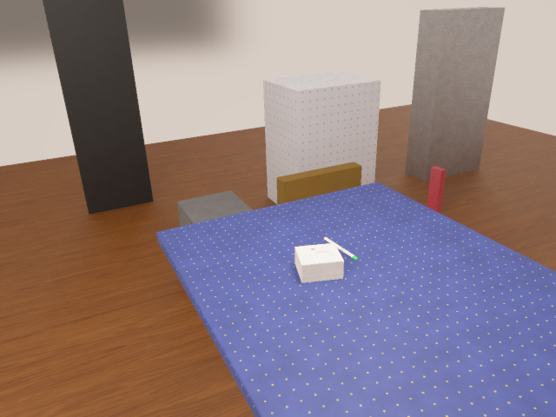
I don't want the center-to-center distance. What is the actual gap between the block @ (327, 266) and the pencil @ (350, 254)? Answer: 0.04m
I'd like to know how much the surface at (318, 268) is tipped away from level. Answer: 88 deg
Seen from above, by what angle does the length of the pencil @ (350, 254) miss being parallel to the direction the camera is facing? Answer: 31 deg
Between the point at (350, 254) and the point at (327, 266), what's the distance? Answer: 0.12m
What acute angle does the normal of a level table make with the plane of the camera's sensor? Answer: 24 deg
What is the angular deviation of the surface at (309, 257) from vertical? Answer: 90 deg
